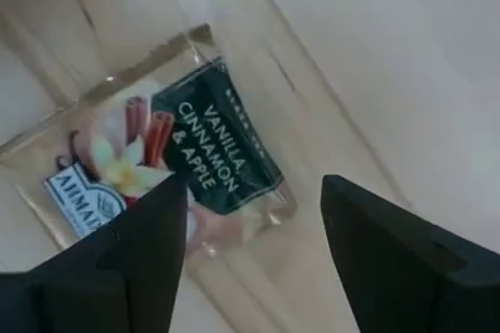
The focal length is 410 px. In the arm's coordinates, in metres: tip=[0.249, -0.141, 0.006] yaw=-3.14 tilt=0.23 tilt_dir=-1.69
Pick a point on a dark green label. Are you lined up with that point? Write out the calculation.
Dark green label: pixel (213, 139)
Spot straight below the gripper: (249, 171)
Error right in the picture ≈ -0.012 m
Error up in the picture ≈ 0.010 m
Picture right, in the arm's axes = (cos(yaw), sin(yaw)) = (cos(-3.14), sin(-3.14)) = (-1.000, -0.002)
Picture up, in the arm's axes = (-sin(yaw), cos(yaw)) = (0.002, -1.000)
Move = error right × picture right + error up × picture up = -0.012 × (-1.000, -0.002) + 0.010 × (0.002, -1.000) = (0.012, -0.010) m
New position = tip + move = (0.249, -0.141) + (0.012, -0.010) = (0.261, -0.151) m
Length of the move = √(0.012² + (-0.010)²) = 0.016 m
Lined up (within 0.02 m)? 0.016 < 0.02, so yes
